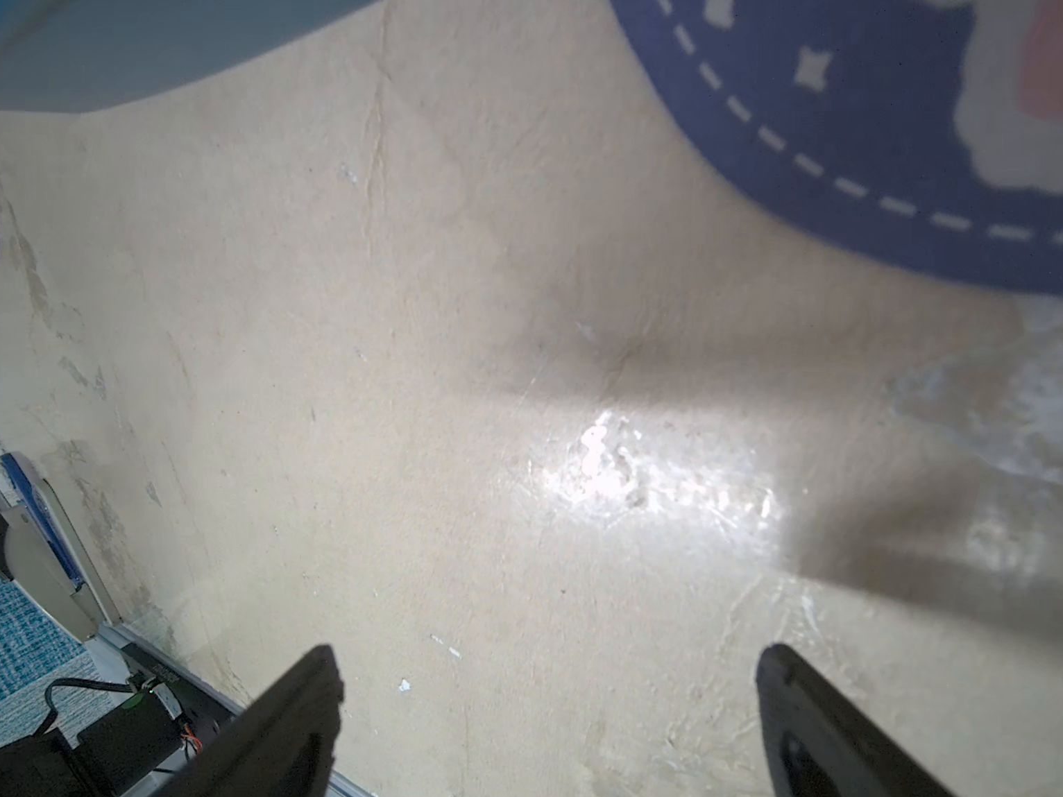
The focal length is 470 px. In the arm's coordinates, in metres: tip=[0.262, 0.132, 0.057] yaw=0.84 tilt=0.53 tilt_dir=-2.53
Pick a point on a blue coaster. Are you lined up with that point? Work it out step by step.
Blue coaster: at (995, 143)
Going straight down, the gripper lands at: (635, 550)
Gap right in the picture ≈ 0.055 m
Gap up in the picture ≈ 0.092 m
Picture right, in the arm's axes = (cos(yaw), sin(yaw)) = (cos(0.84), sin(0.84)) = (0.667, 0.745)
Picture up, in the arm's axes = (-sin(yaw), cos(yaw)) = (-0.745, 0.667)
Move = gap right * picture right + gap up * picture up = 0.055 * (0.667, 0.745) + 0.092 * (-0.745, 0.667) = (-0.032, 0.102) m
Target = tip + move = (0.262, 0.132) + (-0.032, 0.102) = (0.230, 0.234) m
Distance to move = sqrt((-0.032)^2 + 0.102^2) = 0.107 m
Lined up (within 0.02 m)? 0.107 >= 0.02, so no
